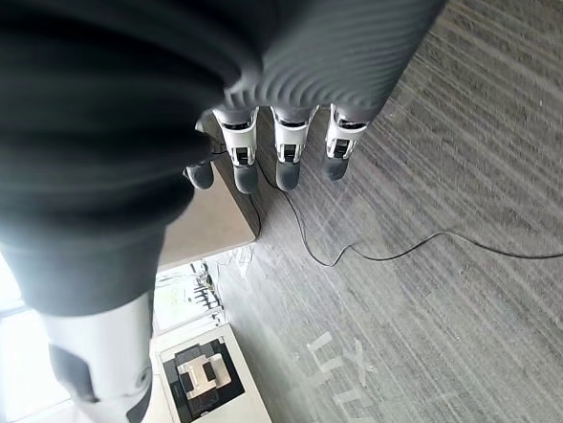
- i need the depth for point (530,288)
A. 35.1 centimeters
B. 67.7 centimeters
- B
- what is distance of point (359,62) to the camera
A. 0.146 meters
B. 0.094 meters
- B
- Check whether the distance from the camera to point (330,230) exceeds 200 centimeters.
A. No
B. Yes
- A
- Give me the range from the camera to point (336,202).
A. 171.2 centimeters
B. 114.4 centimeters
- B
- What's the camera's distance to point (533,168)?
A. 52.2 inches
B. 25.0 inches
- B
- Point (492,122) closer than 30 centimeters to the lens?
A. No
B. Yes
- A
